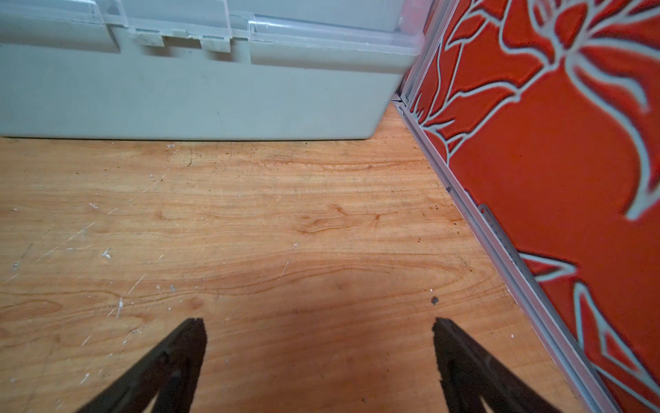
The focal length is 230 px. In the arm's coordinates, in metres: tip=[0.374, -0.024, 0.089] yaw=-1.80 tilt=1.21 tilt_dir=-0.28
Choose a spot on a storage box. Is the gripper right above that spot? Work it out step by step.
Storage box: at (113, 69)
Spot straight below the gripper: (306, 368)
Gap right in the picture ≈ -0.176 m
Gap up in the picture ≈ 0.170 m
Picture right, in the arm's axes = (cos(yaw), sin(yaw)) = (cos(-1.80), sin(-1.80)) = (-0.227, -0.974)
Picture up, in the arm's axes = (-sin(yaw), cos(yaw)) = (0.974, -0.227)
Move = gap right × picture right + gap up × picture up = -0.176 × (-0.227, -0.974) + 0.170 × (0.974, -0.227) = (0.206, 0.133) m
Target = tip + move = (0.374, -0.024) + (0.206, 0.133) = (0.580, 0.109) m
Distance to move = √(0.206² + 0.133²) = 0.245 m
Lined up (within 0.02 m)? 0.245 ≥ 0.02, so no
